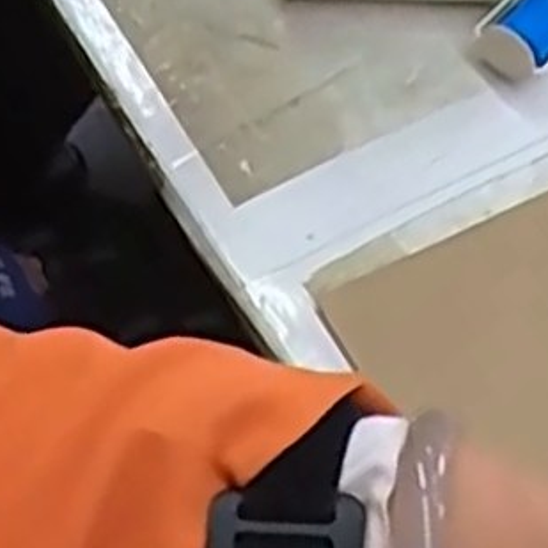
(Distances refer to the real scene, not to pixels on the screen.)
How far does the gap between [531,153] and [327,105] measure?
0.258ft

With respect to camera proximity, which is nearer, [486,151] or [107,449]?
[107,449]

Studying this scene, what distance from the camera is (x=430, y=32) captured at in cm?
47.2

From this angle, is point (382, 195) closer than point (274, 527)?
No

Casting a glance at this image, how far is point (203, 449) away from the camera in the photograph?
0.271 m

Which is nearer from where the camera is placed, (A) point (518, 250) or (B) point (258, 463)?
(B) point (258, 463)

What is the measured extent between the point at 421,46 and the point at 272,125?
72mm

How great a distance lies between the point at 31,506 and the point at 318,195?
0.613ft

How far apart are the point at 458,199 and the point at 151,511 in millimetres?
201

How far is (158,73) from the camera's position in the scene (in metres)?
0.455

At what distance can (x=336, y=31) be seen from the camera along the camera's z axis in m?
0.472

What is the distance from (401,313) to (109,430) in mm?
152

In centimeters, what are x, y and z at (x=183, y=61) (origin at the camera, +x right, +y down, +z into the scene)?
(-3.6, -8.4, 45.9)

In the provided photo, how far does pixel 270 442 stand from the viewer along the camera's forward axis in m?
0.276

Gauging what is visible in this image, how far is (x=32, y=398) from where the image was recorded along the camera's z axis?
283mm

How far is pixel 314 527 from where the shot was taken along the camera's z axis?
265 millimetres

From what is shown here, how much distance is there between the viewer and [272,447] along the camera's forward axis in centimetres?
27.5

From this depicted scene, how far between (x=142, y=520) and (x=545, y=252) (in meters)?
0.200

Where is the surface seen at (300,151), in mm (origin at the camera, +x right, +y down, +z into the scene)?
(10, -46, 439)

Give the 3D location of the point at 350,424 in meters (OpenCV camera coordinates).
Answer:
(0.018, 0.035, 0.283)

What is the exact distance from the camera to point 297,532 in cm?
26.6
